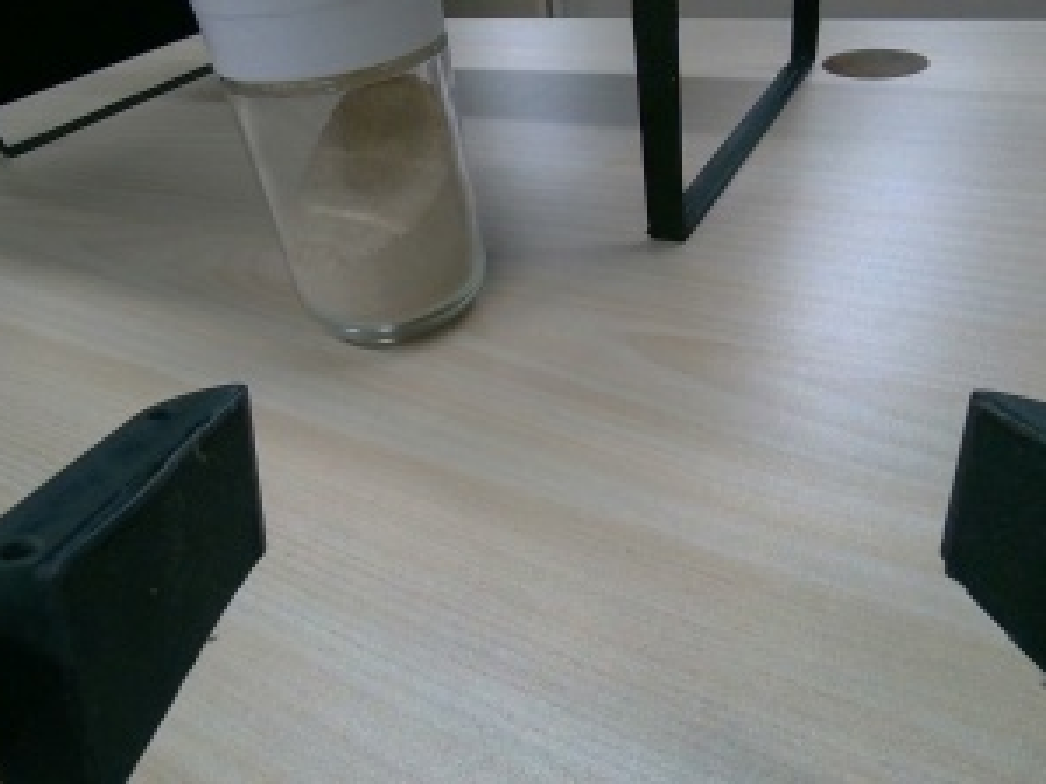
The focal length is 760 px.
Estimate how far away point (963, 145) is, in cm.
37.4
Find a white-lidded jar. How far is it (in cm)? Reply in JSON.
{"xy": [320, 12], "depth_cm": 22.0}
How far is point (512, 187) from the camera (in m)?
0.396
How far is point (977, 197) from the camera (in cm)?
33.0
